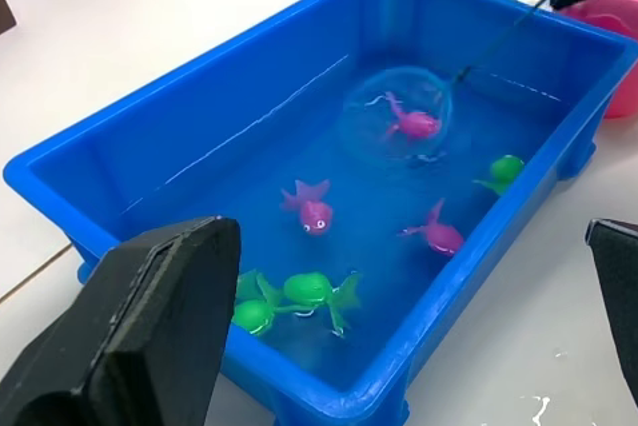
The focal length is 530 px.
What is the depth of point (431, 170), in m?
0.326
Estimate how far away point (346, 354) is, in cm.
24.6
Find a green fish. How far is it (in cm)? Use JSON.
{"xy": [310, 291], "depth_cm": 25.3}
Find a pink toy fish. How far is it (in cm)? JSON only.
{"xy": [315, 214], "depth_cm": 28.8}
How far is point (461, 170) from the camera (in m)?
0.328
